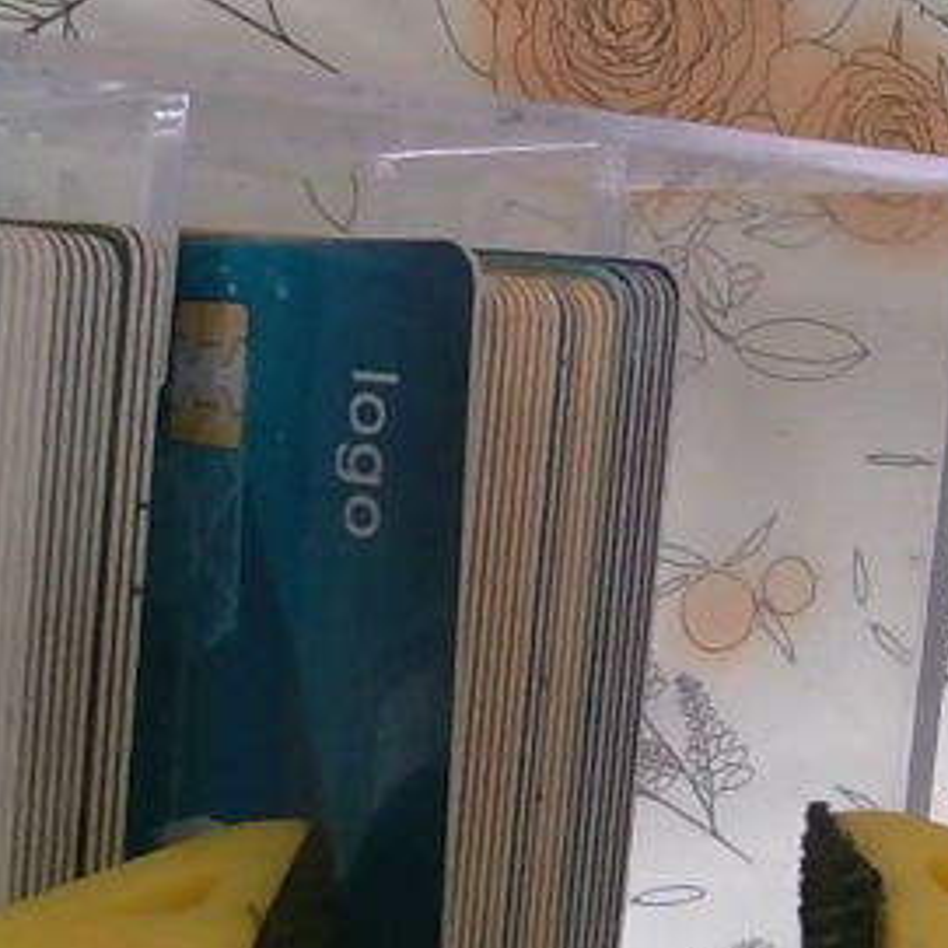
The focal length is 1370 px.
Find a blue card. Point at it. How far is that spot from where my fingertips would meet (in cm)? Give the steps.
Where the fingertips would meet: at (573, 879), depth ≈ 9.3 cm
Blue card: at (302, 596), depth ≈ 9.8 cm
Ahead = object depth - fingertip depth = 9.8 - 9.3 = 0.5 cm
Right of the fingertips ≈ -1.9 cm
Down from the fingertips ≈ -1.9 cm
Total distance = √(ahead² + right² + down²) = √(0.5² + (-1.9)² + (-1.9)²) = 2.7 cm
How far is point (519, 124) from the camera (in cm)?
16.5
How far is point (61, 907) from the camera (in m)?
0.076
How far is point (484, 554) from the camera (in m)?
0.098
